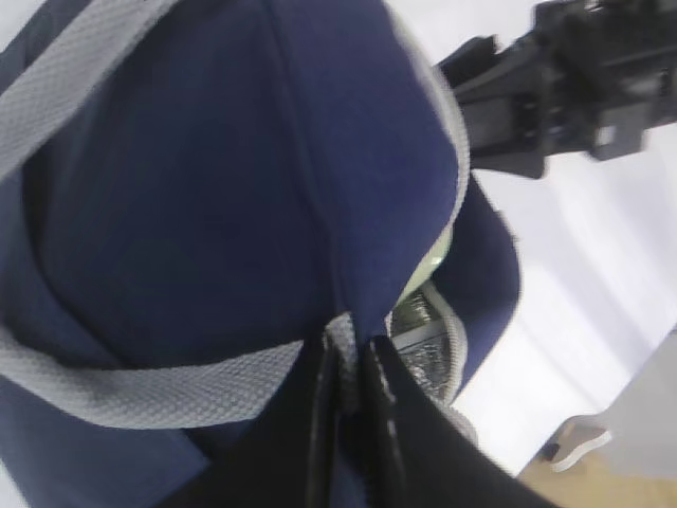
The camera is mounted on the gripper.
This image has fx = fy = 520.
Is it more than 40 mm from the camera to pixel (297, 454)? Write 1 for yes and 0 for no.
1

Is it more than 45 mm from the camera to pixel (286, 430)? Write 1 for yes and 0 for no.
1

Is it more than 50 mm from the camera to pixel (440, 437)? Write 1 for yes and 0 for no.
1

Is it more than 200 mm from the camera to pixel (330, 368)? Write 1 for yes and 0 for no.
0

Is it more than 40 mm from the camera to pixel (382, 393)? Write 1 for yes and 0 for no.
1

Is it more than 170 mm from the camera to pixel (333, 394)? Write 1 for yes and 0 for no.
0

